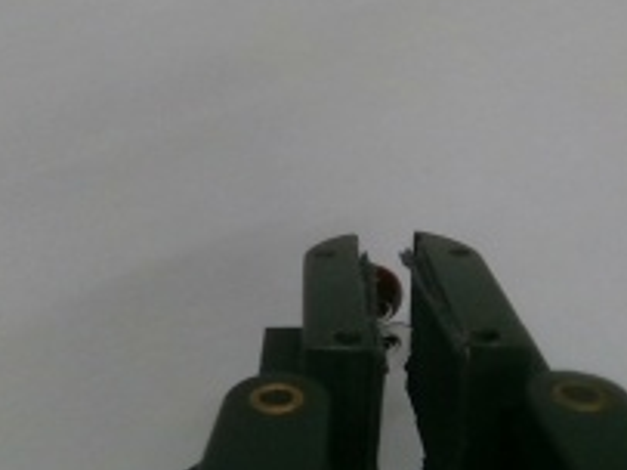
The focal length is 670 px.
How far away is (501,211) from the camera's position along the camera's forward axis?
151 millimetres

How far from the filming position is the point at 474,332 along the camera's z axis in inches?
3.04

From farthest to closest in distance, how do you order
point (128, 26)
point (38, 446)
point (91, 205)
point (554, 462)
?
point (128, 26) → point (91, 205) → point (38, 446) → point (554, 462)

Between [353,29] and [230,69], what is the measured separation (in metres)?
0.03

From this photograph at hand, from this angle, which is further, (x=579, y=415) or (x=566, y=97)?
(x=566, y=97)

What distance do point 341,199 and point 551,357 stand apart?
0.06m

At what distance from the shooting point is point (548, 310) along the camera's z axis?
0.14m

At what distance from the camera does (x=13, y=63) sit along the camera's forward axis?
0.543 feet

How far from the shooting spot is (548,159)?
0.518ft

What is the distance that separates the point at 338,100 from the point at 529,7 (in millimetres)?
61

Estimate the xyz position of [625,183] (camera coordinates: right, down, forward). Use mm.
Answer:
(72, -12, 155)

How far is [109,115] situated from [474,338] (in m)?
0.11

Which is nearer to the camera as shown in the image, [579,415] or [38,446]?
[579,415]

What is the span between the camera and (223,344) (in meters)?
0.13

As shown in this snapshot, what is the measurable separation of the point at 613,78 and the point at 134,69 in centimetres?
12.0

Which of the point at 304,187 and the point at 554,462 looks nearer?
the point at 554,462

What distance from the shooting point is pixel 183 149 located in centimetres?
15.5

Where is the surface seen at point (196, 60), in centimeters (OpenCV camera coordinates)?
(-2.9, -4.3, 16.8)

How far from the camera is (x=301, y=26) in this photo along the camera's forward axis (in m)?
0.17

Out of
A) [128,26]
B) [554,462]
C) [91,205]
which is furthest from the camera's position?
[128,26]

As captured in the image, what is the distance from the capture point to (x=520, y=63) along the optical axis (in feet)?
0.56

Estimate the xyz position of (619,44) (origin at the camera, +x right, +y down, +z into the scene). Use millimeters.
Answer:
(80, -50, 175)
